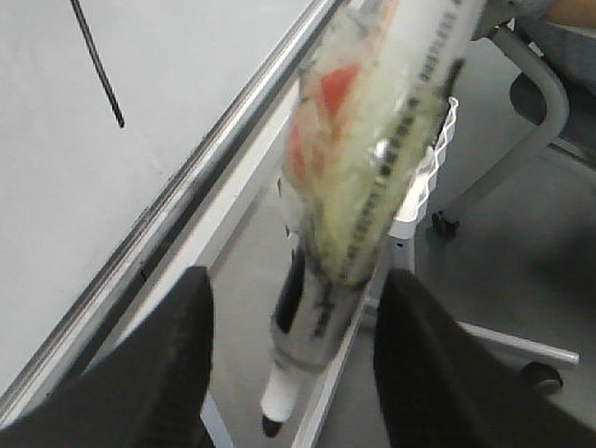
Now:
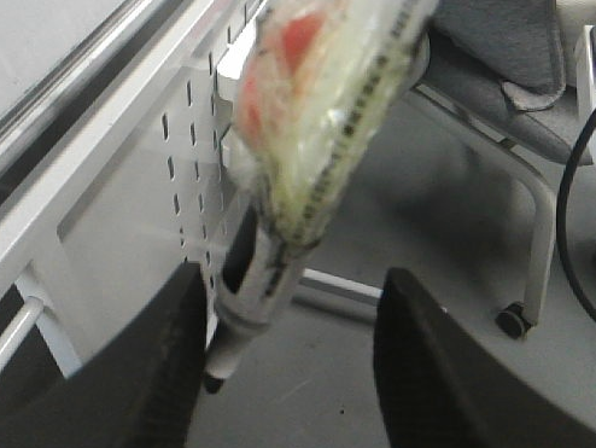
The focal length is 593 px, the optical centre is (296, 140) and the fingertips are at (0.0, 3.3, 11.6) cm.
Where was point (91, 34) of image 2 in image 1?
[217, 122]
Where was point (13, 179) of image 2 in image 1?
[161, 253]
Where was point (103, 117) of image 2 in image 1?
[228, 190]
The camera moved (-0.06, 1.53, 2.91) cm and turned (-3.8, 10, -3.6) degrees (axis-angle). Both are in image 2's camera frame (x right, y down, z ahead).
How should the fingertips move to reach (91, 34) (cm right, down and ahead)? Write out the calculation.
Match in image 1: (217, 122)
Lens distortion: small
Without the rotation = (217, 122) rotated by (3.8, -10, 3.6) degrees = (110, 72)
Shift in y = 72 - 34 = 38 px
Pixels from centre = 72 - 140 = -68 px
Depth = (focal length × move down - pixels from centre × move ahead) / shift = (593 × 1.53 - (-68) × 2.91) / 38 = (907.29 - (-197.88)) / 38 = 1105.17 / 38 = 29.1 cm
Right of the camera = (x - centre x) × depth / focal length = (91 - 296) × 29.1 / 593 = -10.1 cm
Down from the camera = (y - centre y) × depth / focal length = (34 - 140) × 29.1 / 593 = -5.2 cm
Offset = (right, down, depth) - fingertips = (-10.1, -5.2, 29.1) - (0.0, 3.3, 11.6) = (-10.1, -8.5, 17.5) cm
Between the fingers? no
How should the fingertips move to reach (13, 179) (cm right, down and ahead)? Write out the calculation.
Match in image 1: (161, 253)
Lens distortion: small, but the shift is too small to rely on once the turn is undone
Estimated depth ≈ 26.7 cm
Right of the camera ≈ -12.6 cm
Down from the camera ≈ 1.7 cm
Offset = (right, down, depth) - fingertips = (-12.6, 1.7, 26.7) - (0.0, 3.3, 11.6) = (-12.6, -1.6, 15.1) cm
Between the fingers? no
